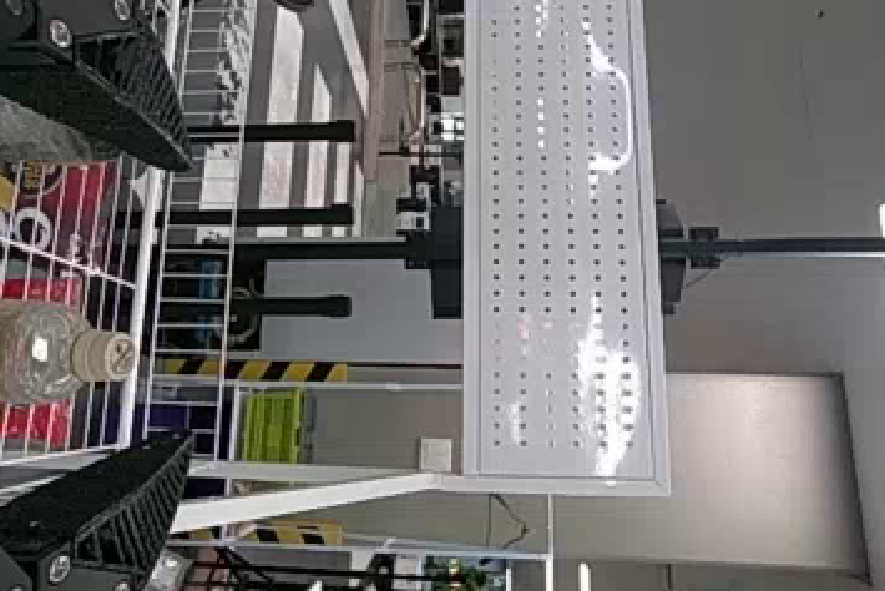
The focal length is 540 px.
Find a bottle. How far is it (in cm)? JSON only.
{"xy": [31, 350], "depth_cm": 31.0}
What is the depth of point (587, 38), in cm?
58.2
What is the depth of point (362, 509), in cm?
207.2
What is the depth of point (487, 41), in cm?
58.7
